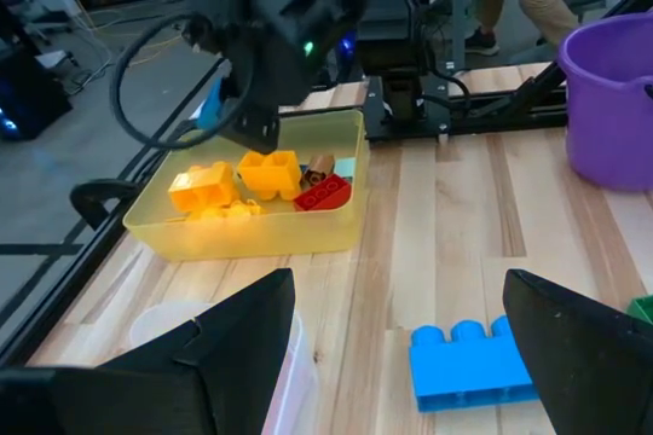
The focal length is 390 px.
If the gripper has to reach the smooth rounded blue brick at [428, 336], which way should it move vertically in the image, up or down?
Down.
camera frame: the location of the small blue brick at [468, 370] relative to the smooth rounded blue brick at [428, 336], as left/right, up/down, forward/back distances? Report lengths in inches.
Right: 1.0 inches, down: 0.7 inches, back: 1.0 inches.
